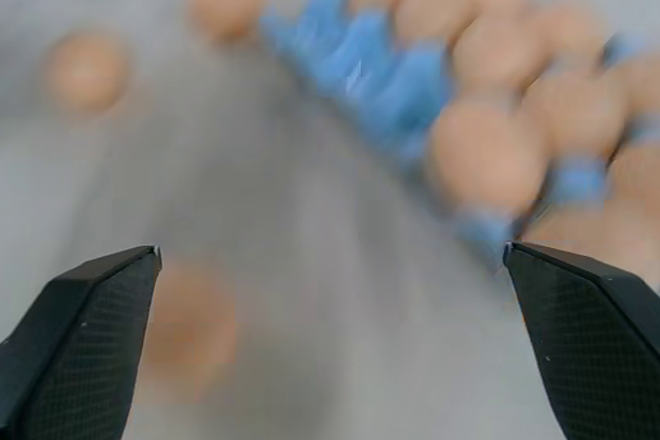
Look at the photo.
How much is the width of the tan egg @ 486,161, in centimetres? 4.5cm.
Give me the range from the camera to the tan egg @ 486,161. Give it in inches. 7.4in.
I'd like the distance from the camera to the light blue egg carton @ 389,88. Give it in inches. 9.7in.
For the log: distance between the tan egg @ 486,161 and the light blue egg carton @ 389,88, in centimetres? 7.7cm.
